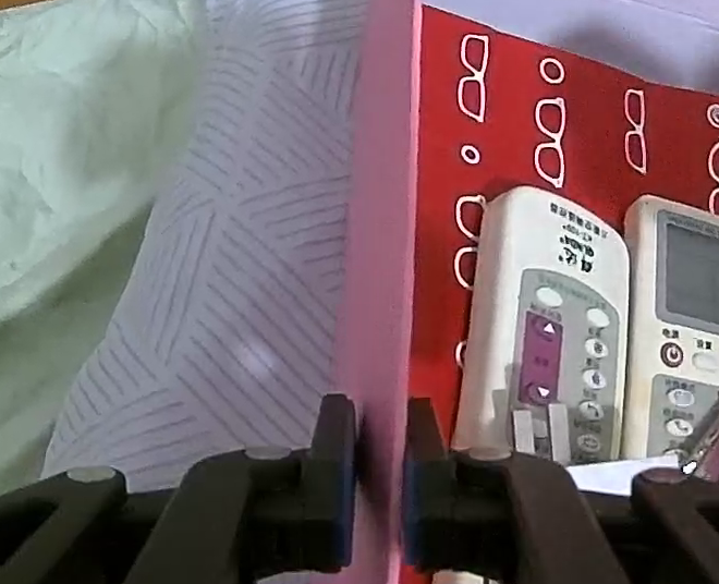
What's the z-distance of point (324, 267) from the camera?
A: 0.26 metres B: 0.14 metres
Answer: A
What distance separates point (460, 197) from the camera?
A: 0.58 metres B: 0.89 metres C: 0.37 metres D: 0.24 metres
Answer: D
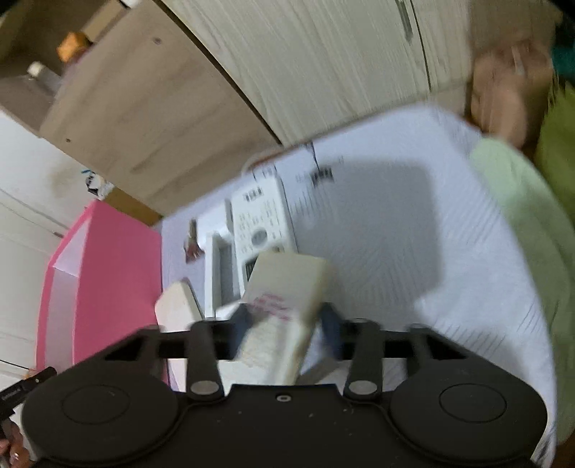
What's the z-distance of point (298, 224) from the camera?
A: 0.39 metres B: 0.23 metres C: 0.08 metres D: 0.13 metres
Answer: B
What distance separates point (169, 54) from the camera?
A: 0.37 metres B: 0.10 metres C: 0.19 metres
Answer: A
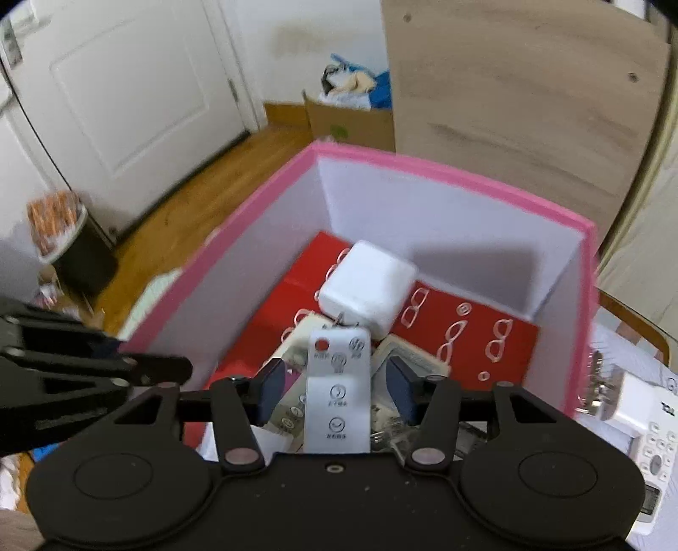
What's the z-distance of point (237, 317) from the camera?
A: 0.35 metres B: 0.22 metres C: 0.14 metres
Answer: B
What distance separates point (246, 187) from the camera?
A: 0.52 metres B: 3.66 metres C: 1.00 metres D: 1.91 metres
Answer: C
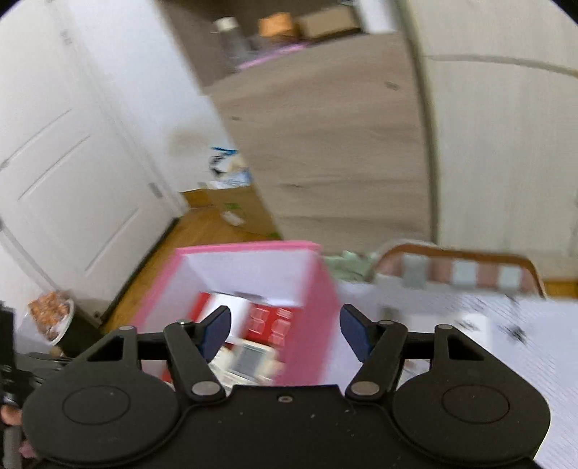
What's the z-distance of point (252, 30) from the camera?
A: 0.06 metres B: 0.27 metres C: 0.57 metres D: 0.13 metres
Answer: C
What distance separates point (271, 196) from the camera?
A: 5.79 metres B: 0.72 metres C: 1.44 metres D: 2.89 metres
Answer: B
